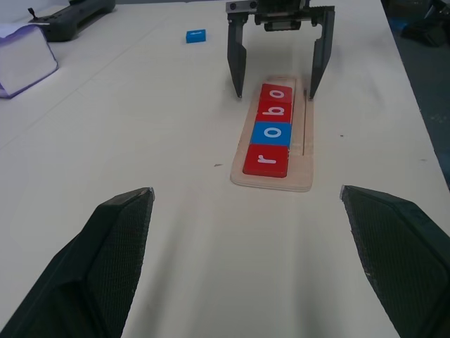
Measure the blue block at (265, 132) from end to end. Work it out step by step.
Real size ≈ 3.7 cm
Edges: (252, 131), (290, 135)
Size in the image = √((290 - 252)² + (135 - 131)²) = 38 px
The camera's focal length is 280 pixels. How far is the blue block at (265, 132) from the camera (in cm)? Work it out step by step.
Depth = focal length × real size / size in the image = 280 × 3.7 / 38 = 27.3 cm
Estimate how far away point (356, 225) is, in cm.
9.3
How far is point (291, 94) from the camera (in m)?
0.322
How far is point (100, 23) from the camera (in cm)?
61.8
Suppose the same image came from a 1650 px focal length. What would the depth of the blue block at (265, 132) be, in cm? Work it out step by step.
Depth = focal length × real size / size in the image = 1650 × 3.7 / 38 = 160.7 cm
